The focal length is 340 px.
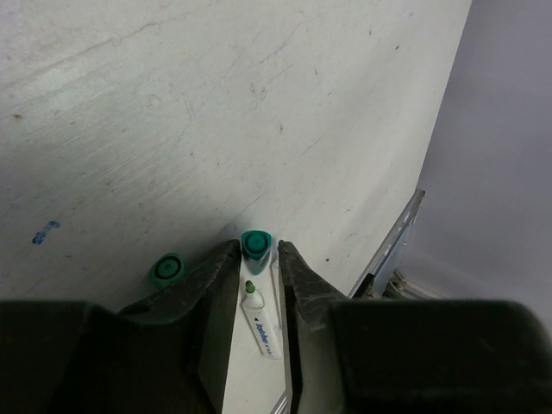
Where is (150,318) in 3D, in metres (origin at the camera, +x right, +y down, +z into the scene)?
(-0.023, 0.021, 0.065)

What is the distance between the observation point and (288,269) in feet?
0.349

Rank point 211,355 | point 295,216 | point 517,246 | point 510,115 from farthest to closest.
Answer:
point 517,246, point 510,115, point 295,216, point 211,355

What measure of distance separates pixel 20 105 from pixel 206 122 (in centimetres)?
5.2

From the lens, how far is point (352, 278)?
0.410 m

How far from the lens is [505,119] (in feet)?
1.393

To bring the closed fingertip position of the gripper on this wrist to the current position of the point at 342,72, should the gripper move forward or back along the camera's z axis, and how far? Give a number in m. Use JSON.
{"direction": "forward", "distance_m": 0.020}

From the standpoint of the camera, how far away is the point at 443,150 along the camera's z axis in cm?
50.4

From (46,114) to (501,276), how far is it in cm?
72.6

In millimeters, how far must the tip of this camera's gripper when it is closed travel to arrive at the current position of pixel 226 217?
21

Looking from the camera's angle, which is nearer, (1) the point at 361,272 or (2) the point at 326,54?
(2) the point at 326,54

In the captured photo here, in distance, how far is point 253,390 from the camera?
26.9 cm

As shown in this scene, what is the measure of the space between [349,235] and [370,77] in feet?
0.507

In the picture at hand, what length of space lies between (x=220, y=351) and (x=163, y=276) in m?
0.031

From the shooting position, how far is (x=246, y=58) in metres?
0.110

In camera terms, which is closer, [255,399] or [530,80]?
[255,399]

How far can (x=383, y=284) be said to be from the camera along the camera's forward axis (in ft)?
2.242

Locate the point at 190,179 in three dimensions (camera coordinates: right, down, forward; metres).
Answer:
(-0.026, -0.010, 0.113)

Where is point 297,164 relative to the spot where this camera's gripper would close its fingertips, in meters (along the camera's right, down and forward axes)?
(0.019, -0.040, 0.020)

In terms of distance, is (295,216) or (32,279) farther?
(295,216)

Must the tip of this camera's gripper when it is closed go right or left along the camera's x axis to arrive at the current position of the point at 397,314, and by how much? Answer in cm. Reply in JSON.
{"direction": "right", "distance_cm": 1.8}

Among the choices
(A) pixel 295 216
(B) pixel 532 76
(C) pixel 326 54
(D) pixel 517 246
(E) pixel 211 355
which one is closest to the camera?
(E) pixel 211 355

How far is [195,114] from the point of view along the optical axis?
10.3cm

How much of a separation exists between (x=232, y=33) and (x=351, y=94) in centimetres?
10.5

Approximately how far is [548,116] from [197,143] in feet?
1.522

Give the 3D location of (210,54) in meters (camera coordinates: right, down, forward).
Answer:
(-0.017, -0.045, 0.098)

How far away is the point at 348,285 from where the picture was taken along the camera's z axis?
1.340 ft
